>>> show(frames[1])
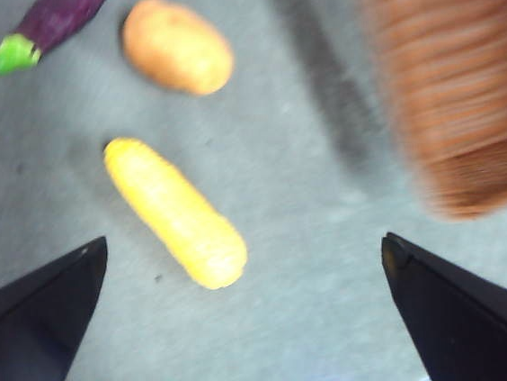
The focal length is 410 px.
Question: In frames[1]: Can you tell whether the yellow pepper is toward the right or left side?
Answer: Left

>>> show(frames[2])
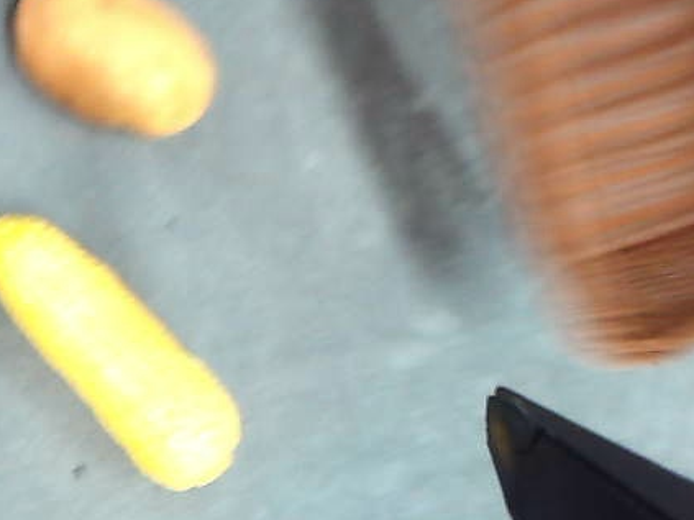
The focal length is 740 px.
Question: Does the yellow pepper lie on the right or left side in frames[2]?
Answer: Left

